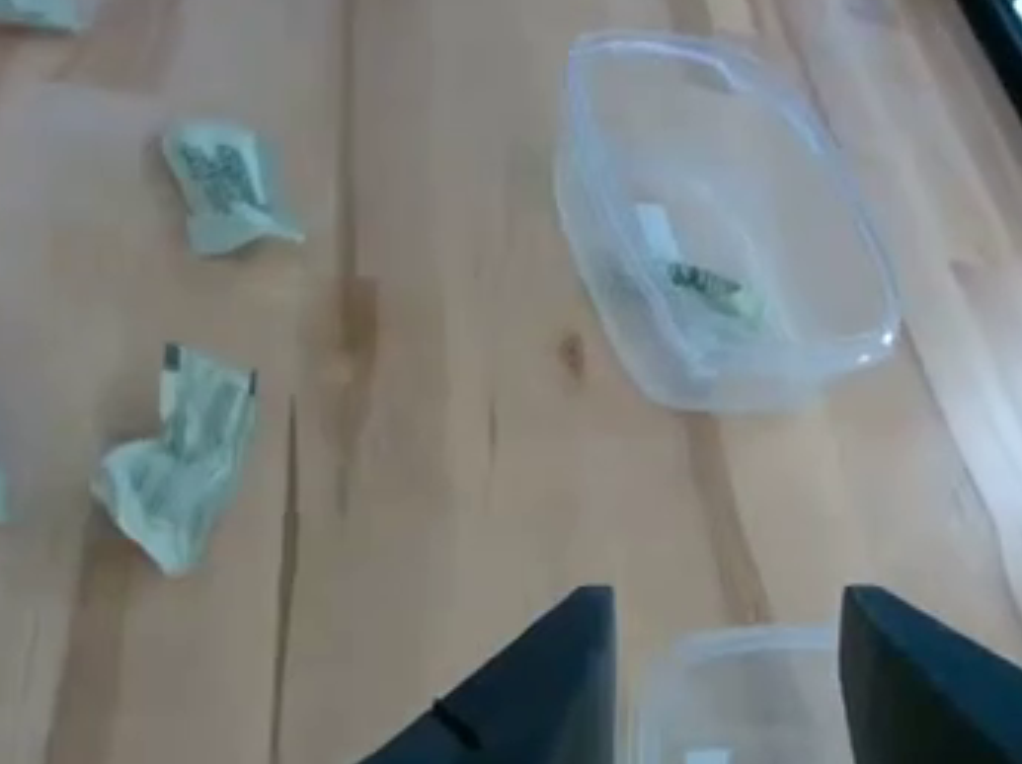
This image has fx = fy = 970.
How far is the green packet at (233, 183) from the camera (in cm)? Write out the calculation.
True size ≈ 2.9 cm
Edge pixels: (185, 198), (276, 171)
Apparent size = √((276 - 185)² + (198 - 171)²) = 95 px
Depth = focal length × true size / apparent size = 970 × 2.9 / 95 = 29.6 cm
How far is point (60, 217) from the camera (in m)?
0.268
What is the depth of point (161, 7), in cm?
32.9
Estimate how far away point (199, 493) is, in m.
0.234
